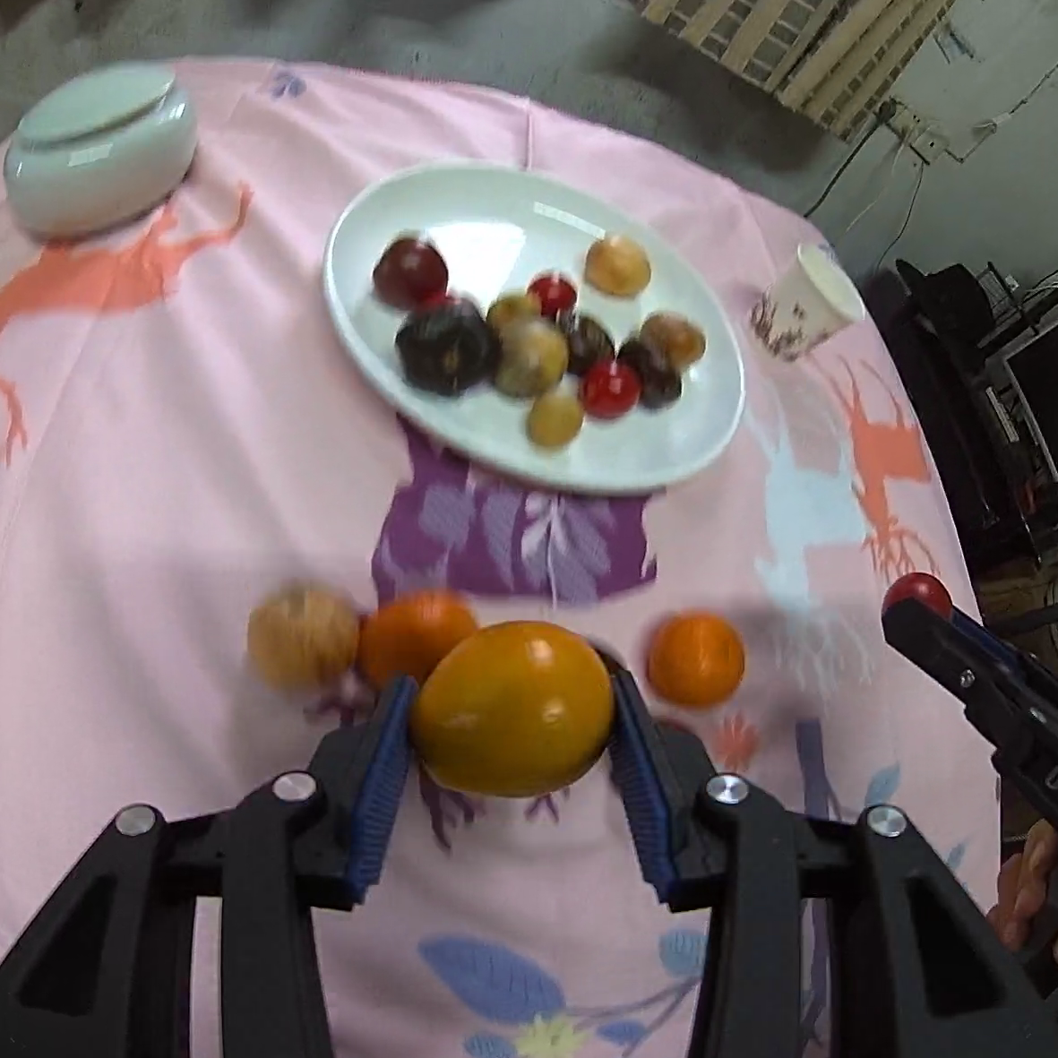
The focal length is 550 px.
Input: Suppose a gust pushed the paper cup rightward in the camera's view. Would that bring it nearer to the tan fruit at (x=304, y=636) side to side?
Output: no
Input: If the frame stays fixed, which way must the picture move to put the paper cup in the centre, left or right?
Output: left
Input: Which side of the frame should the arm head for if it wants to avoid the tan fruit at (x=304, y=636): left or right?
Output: right
